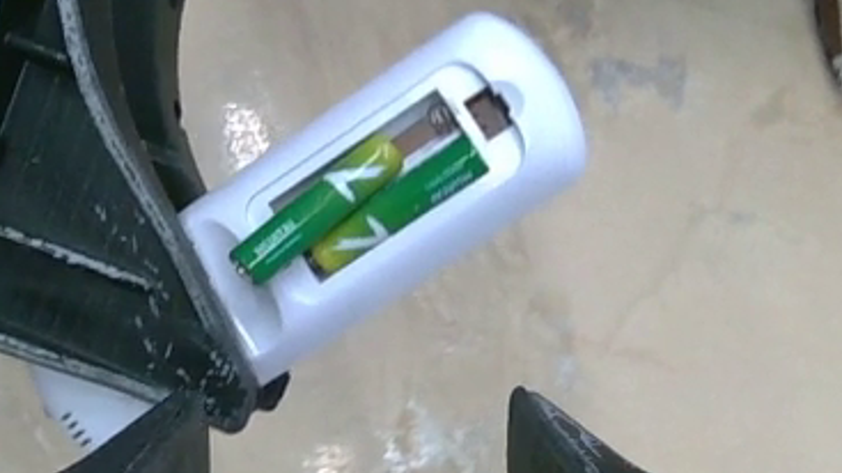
Q: From where this photo was taken, how far away is the green battery near (375, 161)?
(a) 101 cm
(b) 20 cm
(c) 34 cm
(d) 58 cm
A: b
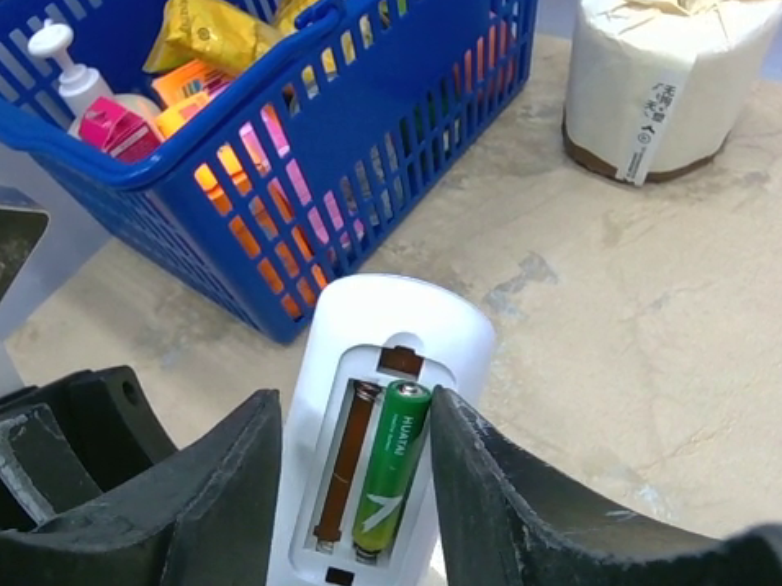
Q: From where this photo was taken, how far away is the green battery near (406, 401)?
(a) 32 cm
(b) 15 cm
A: b
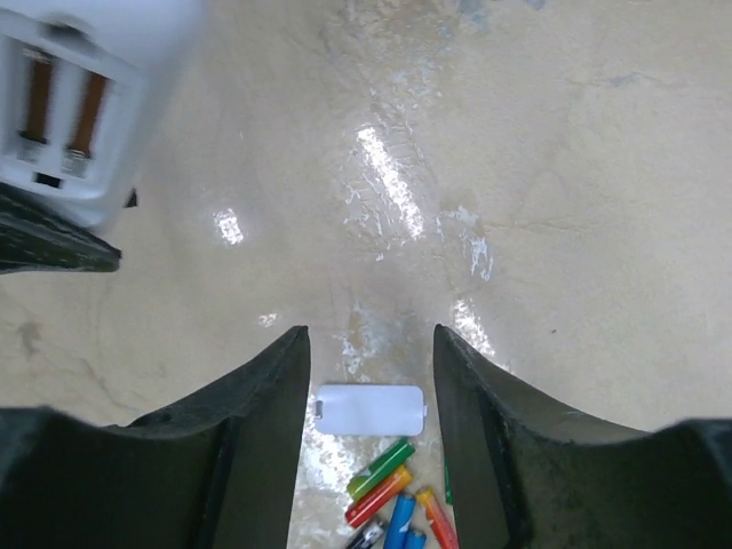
Q: From where this photo was taken, how far away is the green cylindrical battery near (395, 456)?
(a) 35 cm
(b) 24 cm
A: b
